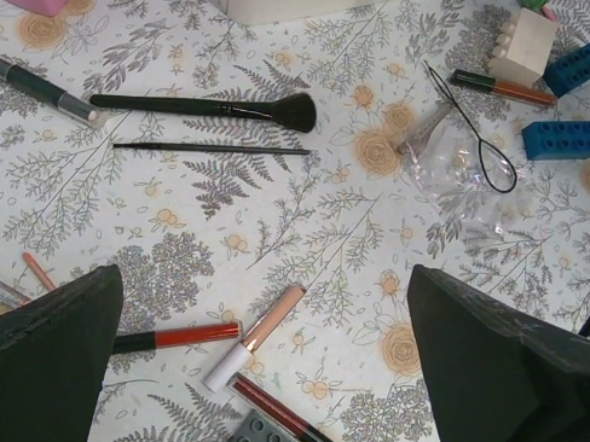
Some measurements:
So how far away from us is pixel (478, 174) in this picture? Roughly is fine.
48 cm
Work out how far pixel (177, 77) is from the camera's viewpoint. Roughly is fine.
45 cm
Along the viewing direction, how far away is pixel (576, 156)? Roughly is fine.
50 cm
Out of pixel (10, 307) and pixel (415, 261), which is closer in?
Pixel (10, 307)
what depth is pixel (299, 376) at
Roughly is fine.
41 cm
